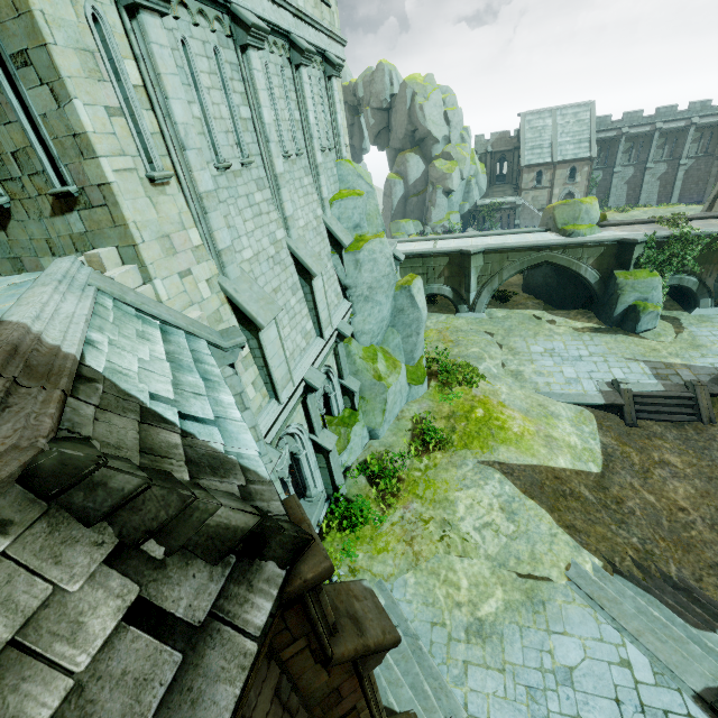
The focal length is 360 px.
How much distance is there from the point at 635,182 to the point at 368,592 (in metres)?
64.6

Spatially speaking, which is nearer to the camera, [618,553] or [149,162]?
[149,162]

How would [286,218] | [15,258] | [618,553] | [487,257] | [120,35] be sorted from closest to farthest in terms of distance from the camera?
[120,35] < [15,258] < [286,218] < [618,553] < [487,257]

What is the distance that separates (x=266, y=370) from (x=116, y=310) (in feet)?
13.5

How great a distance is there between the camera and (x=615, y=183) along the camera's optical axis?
49344mm

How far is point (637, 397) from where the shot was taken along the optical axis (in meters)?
17.2

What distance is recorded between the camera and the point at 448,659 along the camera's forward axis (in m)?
9.53

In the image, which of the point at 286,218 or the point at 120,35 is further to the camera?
the point at 286,218

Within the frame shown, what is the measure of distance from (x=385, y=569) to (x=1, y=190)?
43.1 feet

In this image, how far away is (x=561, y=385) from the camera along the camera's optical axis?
60.4ft

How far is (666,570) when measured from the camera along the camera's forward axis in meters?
11.3

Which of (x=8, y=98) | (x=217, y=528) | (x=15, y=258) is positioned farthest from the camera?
(x=15, y=258)

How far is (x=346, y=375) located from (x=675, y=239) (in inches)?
840

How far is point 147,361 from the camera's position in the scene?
4.11m

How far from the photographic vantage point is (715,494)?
13.3 meters

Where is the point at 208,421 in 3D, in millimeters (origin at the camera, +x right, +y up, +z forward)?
(-1555, -642, 3699)

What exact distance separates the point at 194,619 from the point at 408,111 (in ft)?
192

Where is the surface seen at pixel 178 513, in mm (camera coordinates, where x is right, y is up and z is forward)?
(-1155, -989, 2303)

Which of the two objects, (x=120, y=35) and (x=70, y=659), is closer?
(x=70, y=659)

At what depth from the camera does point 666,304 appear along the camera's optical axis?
78.6ft

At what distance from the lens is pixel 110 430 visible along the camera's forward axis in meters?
2.62

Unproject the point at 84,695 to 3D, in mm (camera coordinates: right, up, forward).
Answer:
(-1295, -1586, 1694)

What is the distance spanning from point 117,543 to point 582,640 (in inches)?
481
